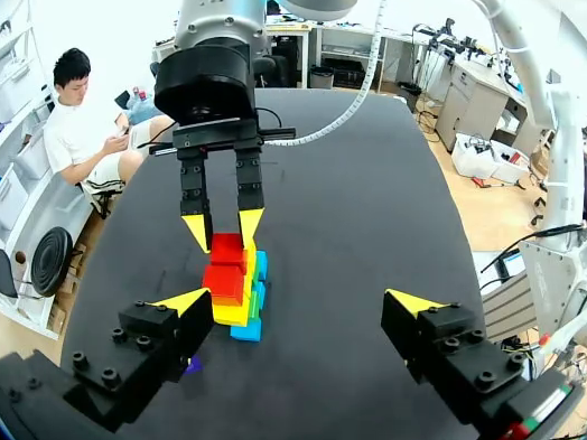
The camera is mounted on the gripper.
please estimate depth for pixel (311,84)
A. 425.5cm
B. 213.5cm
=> B.
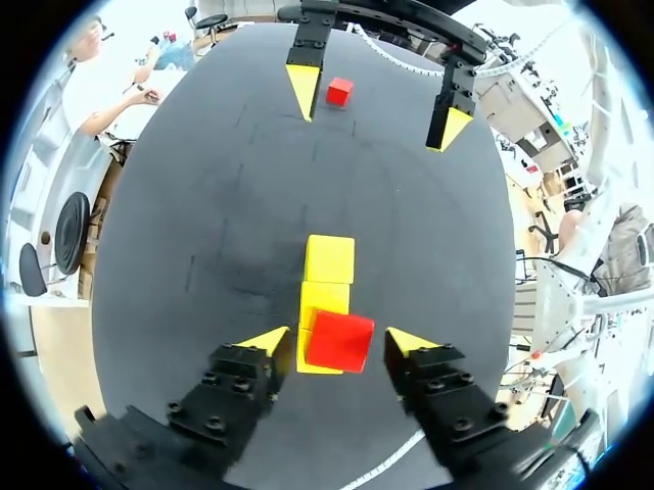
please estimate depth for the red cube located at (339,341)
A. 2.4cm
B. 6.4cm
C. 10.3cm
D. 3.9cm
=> C.
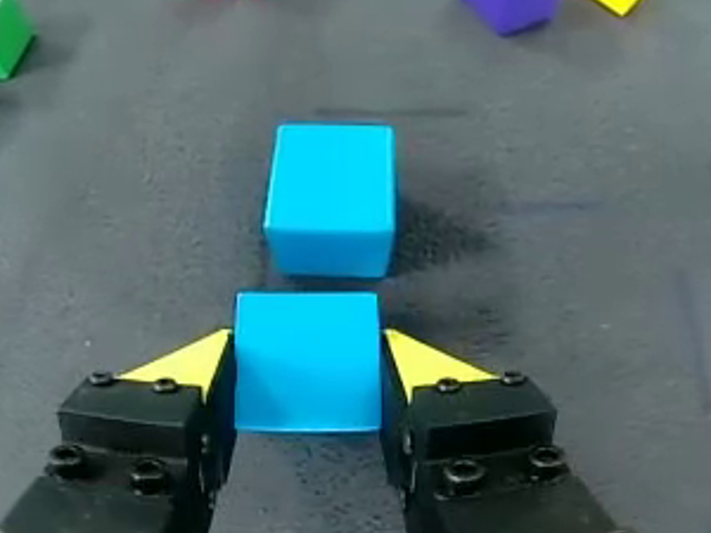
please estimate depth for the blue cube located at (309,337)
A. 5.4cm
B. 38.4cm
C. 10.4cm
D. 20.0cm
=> C.
